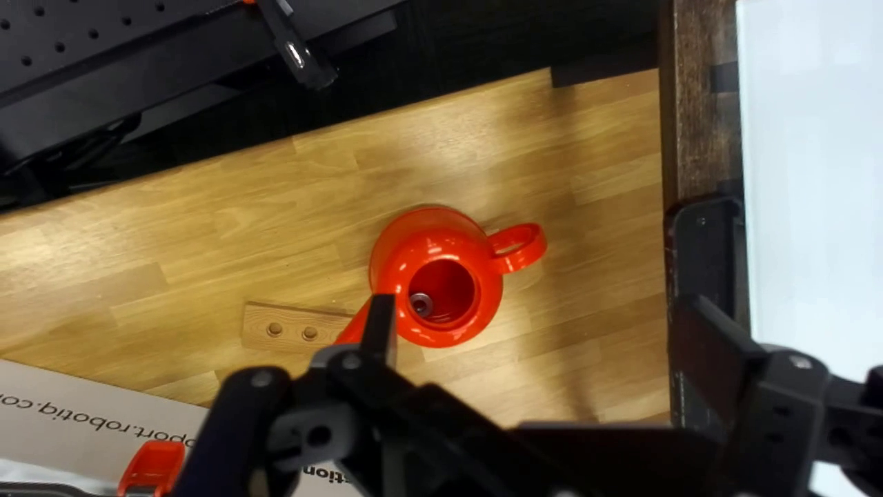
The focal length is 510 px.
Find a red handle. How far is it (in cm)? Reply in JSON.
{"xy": [519, 246], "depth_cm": 37.0}
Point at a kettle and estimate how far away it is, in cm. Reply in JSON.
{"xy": [418, 246], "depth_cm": 36.9}
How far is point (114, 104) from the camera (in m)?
0.39
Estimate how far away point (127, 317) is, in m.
0.43
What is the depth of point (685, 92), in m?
0.24
